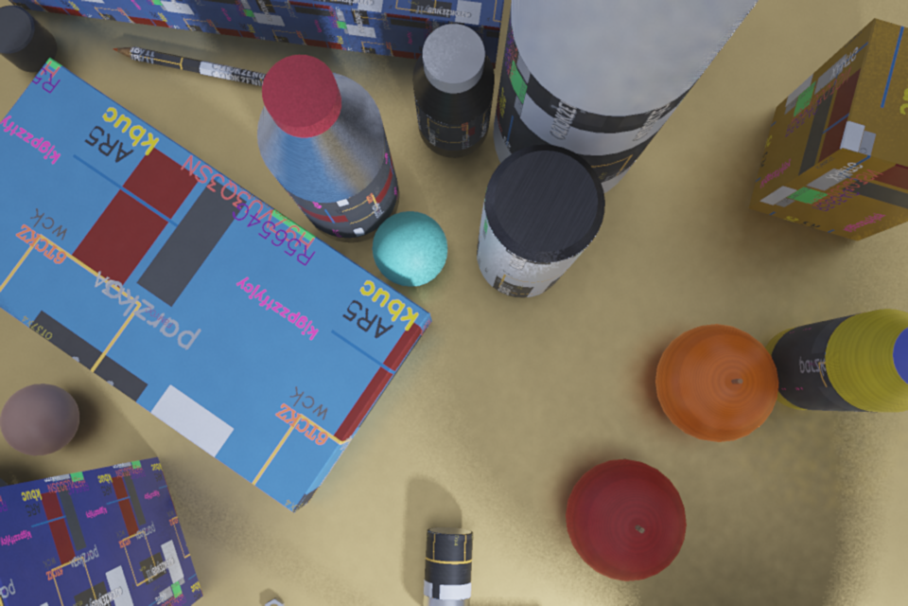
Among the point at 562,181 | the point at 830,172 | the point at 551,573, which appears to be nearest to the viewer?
the point at 562,181

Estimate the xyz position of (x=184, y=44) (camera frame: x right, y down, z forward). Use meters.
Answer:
(-0.165, -0.159, 0.509)

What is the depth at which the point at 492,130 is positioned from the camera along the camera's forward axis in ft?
1.65

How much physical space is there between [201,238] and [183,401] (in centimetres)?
8.7

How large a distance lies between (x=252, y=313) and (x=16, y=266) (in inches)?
5.10

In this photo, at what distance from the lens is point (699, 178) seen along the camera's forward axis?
0.50m

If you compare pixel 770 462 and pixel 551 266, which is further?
pixel 770 462

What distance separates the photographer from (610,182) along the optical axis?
1.540 ft

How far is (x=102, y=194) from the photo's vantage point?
45.0 cm

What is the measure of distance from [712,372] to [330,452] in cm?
20.2

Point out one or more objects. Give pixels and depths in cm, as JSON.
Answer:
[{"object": "box", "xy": [843, 141], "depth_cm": 37.9}]

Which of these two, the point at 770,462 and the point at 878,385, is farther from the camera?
the point at 770,462

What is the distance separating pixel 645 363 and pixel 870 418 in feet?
0.44

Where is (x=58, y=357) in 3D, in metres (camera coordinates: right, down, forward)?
(-0.232, 0.032, 0.487)

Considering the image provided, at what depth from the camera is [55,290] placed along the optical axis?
444 mm

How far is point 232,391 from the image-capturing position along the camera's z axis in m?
0.44

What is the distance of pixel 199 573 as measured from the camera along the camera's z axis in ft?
1.55

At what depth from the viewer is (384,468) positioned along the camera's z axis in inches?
18.89
